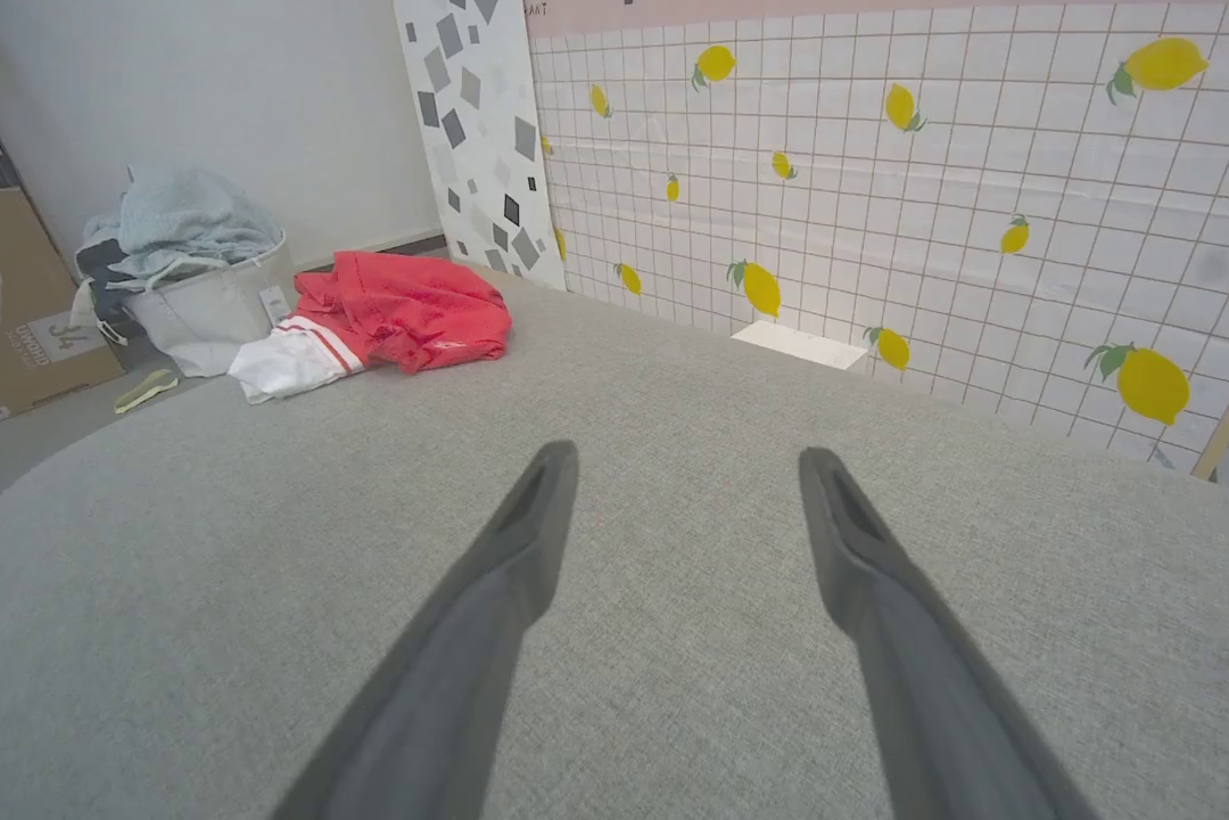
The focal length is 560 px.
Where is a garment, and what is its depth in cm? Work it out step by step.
Pixel: (407, 311)
Edges: (271, 332), (496, 291)
Apparent size = √((496 − 271)² + (332 − 291)²) = 229 px
Real size ≈ 20.4 cm
Depth = focal length × real size / apparent size = 560 × 20.4 / 229 = 49.9 cm
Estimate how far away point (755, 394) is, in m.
0.393
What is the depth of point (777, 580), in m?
0.248
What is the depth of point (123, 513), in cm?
32.9
